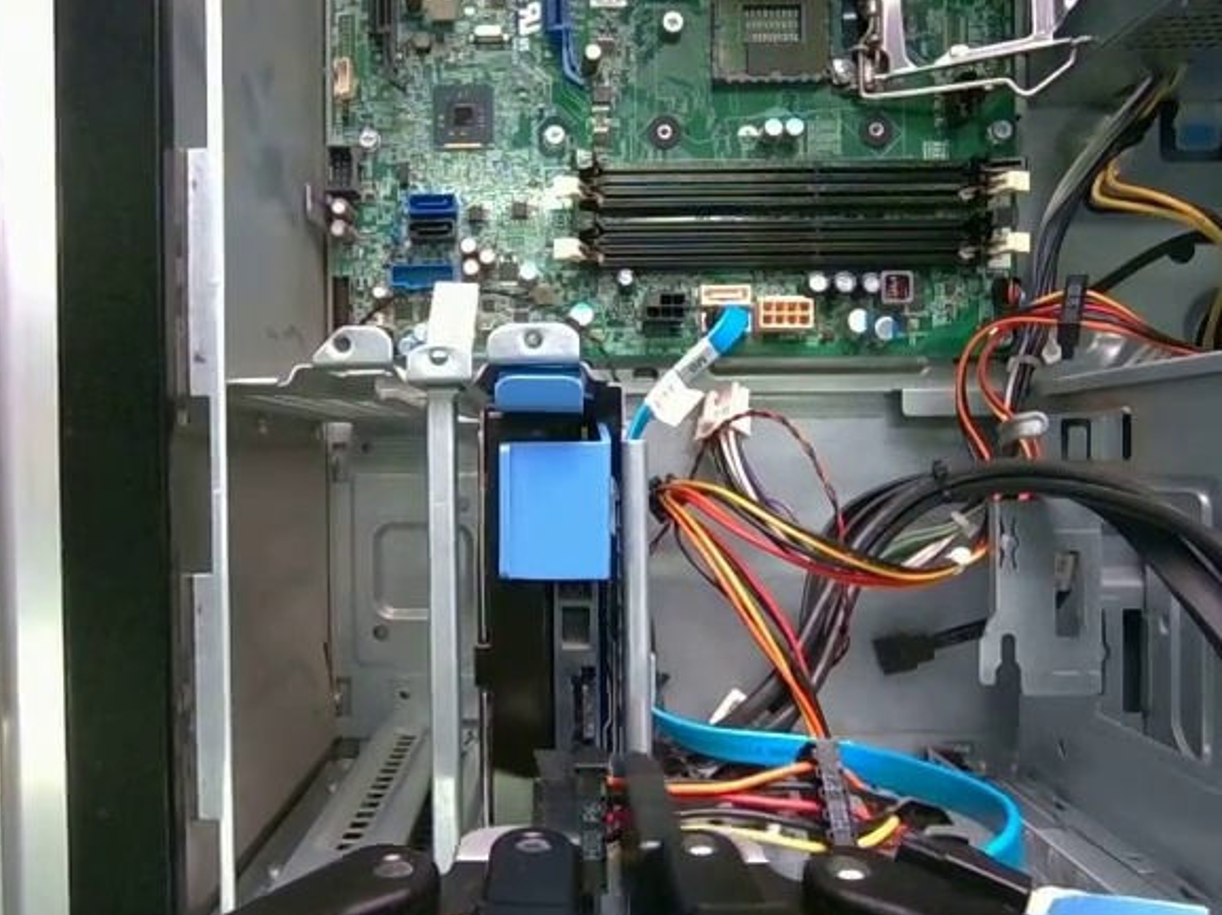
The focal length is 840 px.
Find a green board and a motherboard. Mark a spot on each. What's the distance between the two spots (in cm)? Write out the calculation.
Green board: pixel (960, 1), depth ≈ 29.4 cm
Motherboard: pixel (626, 140), depth ≈ 29.7 cm
Gap in the image plane ≈ 12.8 cm
Depth gap = 29.7 - 29.4 = 0.3 cm
Total distance = √(gap in the image plane² + depth gap²) = √(12.8² + 0.3²) = 12.8 cm
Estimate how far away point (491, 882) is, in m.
0.10
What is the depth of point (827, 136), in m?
0.29
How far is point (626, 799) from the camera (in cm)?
13.7
